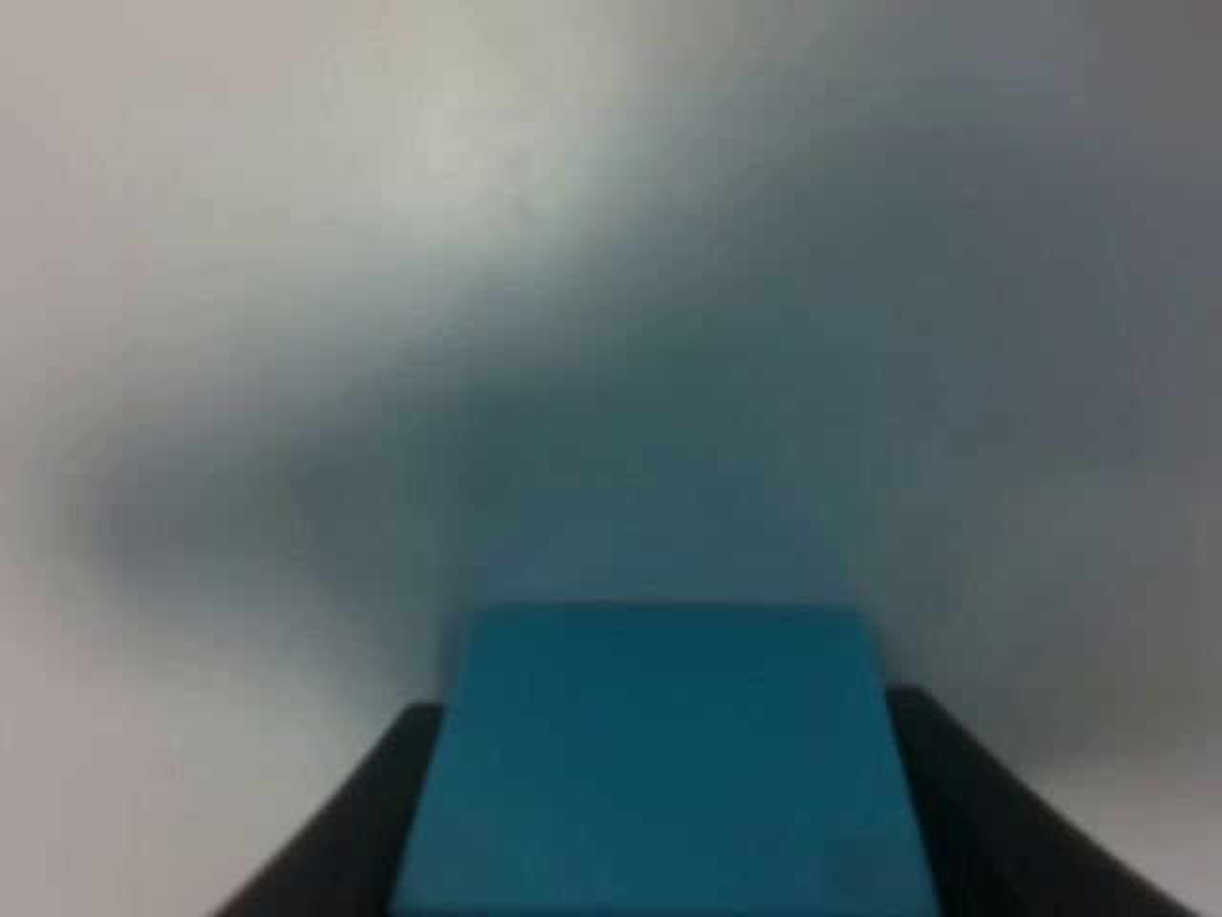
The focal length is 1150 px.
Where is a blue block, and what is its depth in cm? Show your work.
Location: (652, 763)
Endpoints: (434, 762), (898, 762)
Size in pixels = 898 - 434 = 464 px
Physical size ~ 4.0 cm
Depth = focal length * physical size / size in pixels = 1150 * 4.0 / 464 = 9.9 cm
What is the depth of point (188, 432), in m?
0.112
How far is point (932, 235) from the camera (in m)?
0.097
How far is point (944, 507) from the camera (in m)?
0.108
